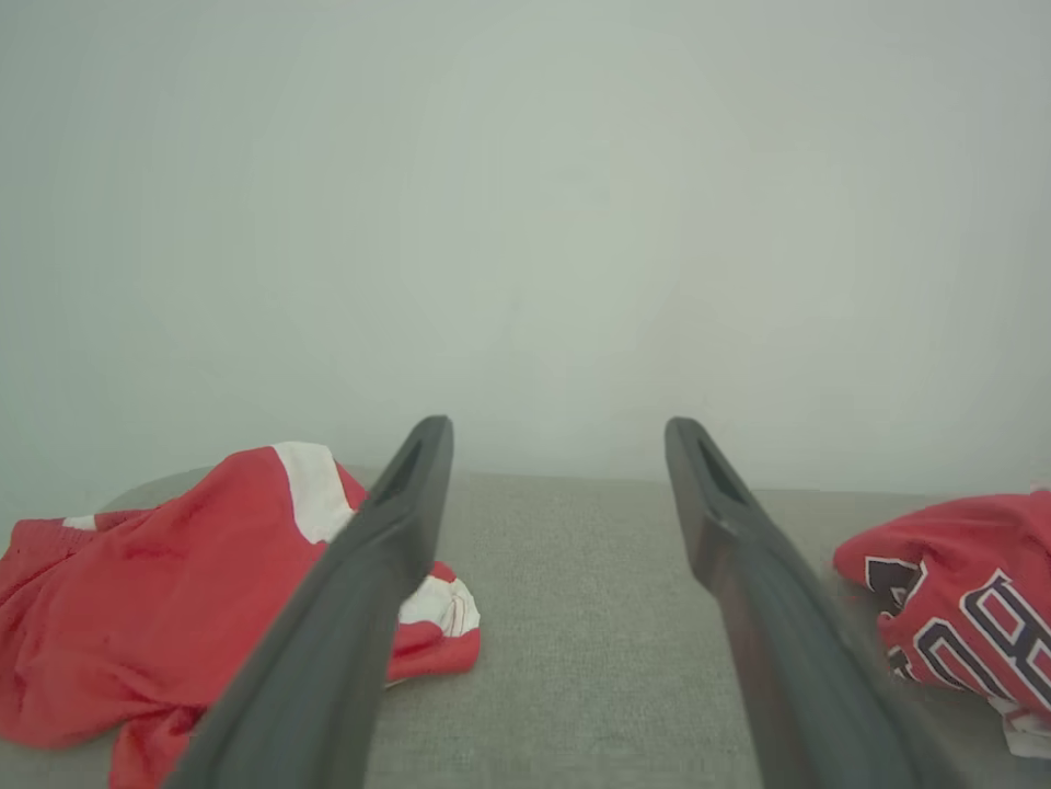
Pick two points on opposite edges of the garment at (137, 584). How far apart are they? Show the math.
Real span ≈ 17.3 cm
Opposite edges: (24, 743), (229, 457)
Span in the image = √((229 − 24)² + (743 − 457)²) = 352 px
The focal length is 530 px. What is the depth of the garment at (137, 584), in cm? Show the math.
Distance from the camera = focal length × real span ÷ span in the image = 530 × 17.3 ÷ 352 = 26.0 cm
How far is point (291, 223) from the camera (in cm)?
53.6
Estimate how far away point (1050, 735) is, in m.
0.254
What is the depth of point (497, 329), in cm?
58.7
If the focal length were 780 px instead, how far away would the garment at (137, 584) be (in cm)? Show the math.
Distance from the camera = focal length × real span ÷ span in the image = 780 × 17.3 ÷ 352 = 38.3 cm
